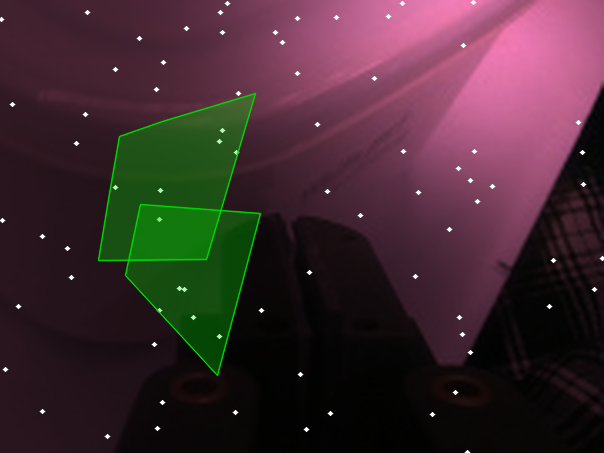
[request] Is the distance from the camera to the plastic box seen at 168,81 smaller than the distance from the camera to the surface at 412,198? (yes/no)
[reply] yes
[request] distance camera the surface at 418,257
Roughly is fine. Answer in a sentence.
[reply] That's 164 millimeters.
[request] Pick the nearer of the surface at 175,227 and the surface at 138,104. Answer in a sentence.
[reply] The surface at 138,104 is nearer the lens.
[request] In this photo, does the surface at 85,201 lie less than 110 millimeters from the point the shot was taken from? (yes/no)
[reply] yes
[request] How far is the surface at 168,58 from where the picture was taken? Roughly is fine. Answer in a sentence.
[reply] The camera is 77 millimeters from the surface at 168,58.
